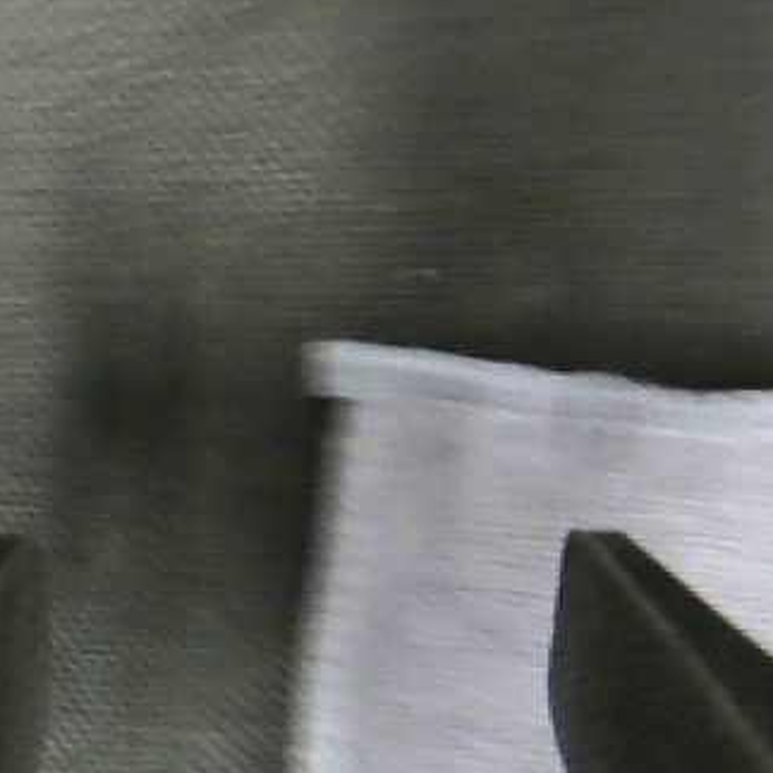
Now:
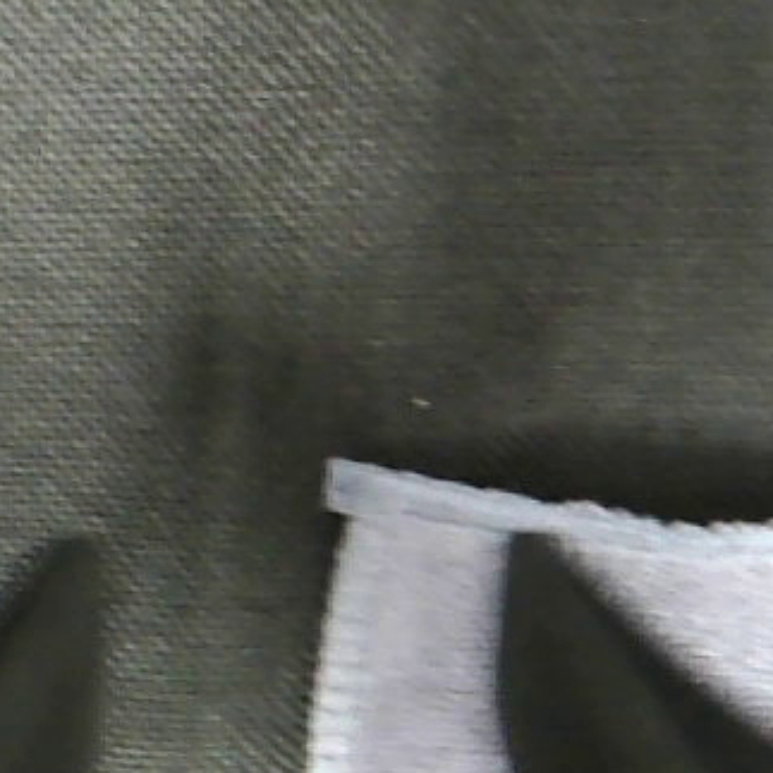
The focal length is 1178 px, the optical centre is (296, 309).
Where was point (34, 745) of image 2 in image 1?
on the gripper
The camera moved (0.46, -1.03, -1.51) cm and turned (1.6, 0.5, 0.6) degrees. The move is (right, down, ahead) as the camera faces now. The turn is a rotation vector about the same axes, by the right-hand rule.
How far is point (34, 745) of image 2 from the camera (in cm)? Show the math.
In image 1: it moves with the camera, so can't triangulate
Depth: about 9.4 cm
